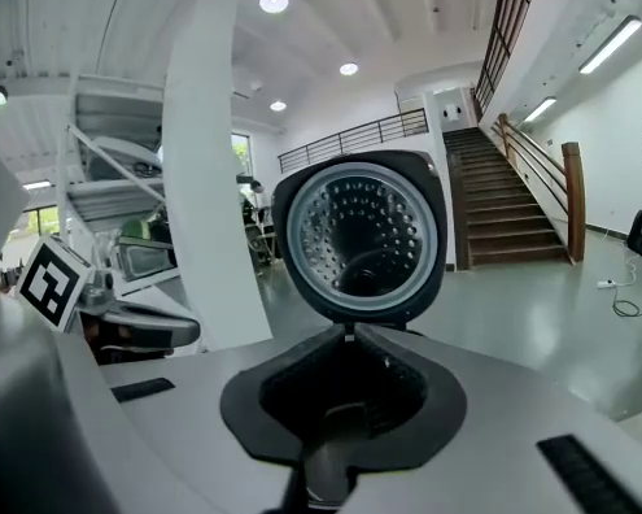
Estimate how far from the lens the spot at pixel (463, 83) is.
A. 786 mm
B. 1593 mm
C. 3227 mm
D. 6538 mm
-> C
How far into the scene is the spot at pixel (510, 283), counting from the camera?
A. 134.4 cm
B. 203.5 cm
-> A
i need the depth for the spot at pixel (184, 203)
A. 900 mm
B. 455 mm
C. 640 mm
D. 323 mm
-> C
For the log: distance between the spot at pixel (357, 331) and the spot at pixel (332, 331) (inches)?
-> 0.5 in
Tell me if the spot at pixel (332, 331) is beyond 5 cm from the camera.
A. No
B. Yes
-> B
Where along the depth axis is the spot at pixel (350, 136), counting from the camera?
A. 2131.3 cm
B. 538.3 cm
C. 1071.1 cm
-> B
